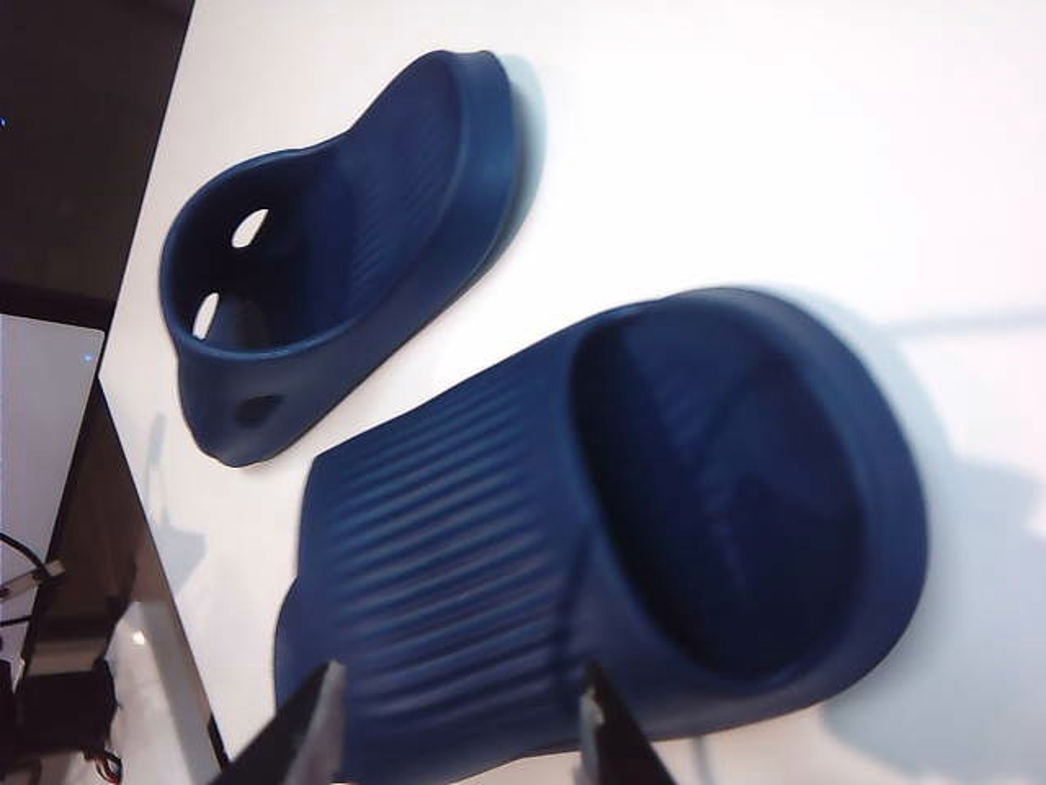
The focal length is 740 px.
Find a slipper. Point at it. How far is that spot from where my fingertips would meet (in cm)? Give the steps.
Where the fingertips would meet: at (462, 679), depth ≈ 9.6 cm
Slipper: at (670, 497), depth ≈ 18.3 cm
Forward = object depth − fingertip depth = 18.3 − 9.6 = 8.7 cm
Right of the fingertips ≈ 4.3 cm
Down from the fingertips ≈ -1.1 cm
Total distance = √(forward² + right² + down²) = √(8.7² + 4.3² + (-1.1)²) = 9.8 cm
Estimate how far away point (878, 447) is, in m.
0.151
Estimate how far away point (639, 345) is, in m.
0.194
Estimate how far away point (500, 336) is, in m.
0.285
